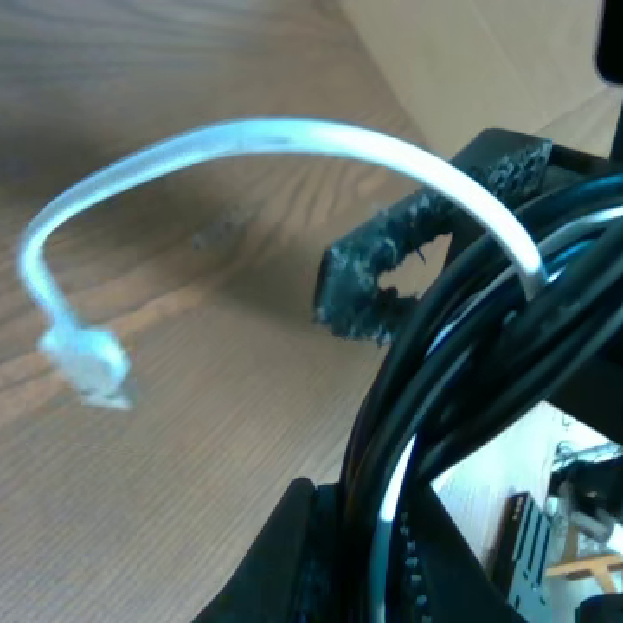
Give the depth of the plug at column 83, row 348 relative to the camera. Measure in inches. Looks like 13.1 in.
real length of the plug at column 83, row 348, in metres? It's about 0.064 m long.
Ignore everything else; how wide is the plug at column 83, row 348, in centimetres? I'd say 3.9 cm.
